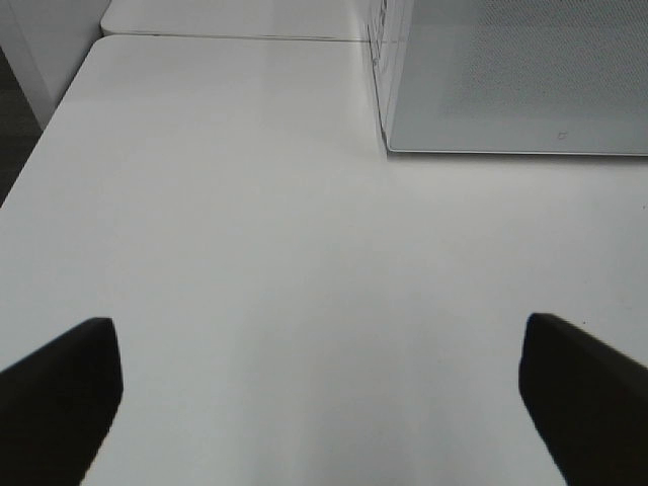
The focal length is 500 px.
Q1. Is pixel (602,329) or pixel (76,460) the nearer one?
A1. pixel (76,460)

Q2. How far back from the lens is pixel (444,315)? I need it in cm. Number only.
A2. 40.0

Q3. What's the camera depth reading for pixel (232,317)? I need it in cm. Number only.
A3. 39.4

Q4. Depth estimate for pixel (403,38), please. I need it in cm. Number only.
A4. 43.2

Q5. Depth of pixel (213,241) from the viewer? I need it in cm. Number only.
A5. 44.7

